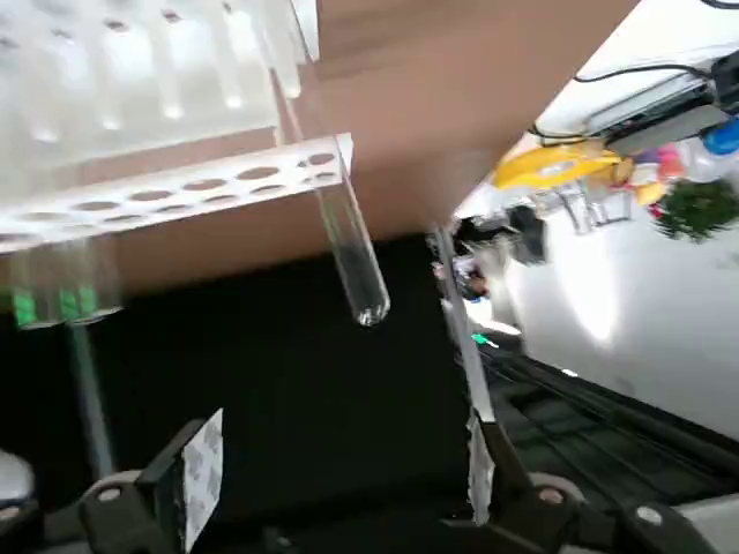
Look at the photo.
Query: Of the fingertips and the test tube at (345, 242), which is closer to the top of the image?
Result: the test tube at (345, 242)
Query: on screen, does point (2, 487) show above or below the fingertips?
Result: below
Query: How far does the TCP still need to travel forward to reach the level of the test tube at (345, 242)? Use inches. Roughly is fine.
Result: about 3 inches
